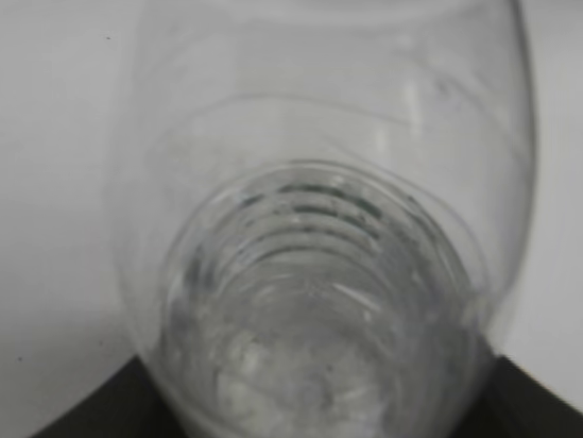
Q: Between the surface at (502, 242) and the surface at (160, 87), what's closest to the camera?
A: the surface at (502, 242)
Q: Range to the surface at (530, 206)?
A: around 7.6 in
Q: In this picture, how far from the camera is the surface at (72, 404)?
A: around 6.2 in
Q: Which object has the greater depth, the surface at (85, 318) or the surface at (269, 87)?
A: the surface at (269, 87)
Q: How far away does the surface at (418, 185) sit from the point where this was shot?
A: around 8.0 in
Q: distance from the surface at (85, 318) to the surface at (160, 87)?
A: around 4.6 in
